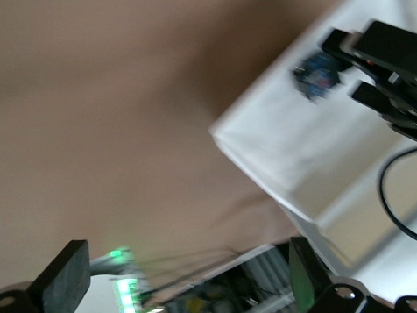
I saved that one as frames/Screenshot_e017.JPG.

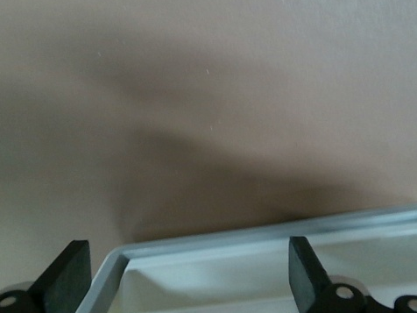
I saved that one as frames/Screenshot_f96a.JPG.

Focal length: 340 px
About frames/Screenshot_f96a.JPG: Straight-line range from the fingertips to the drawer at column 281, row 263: 5.2 inches.
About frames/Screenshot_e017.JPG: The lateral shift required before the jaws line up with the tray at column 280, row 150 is 3.9 inches to the right.
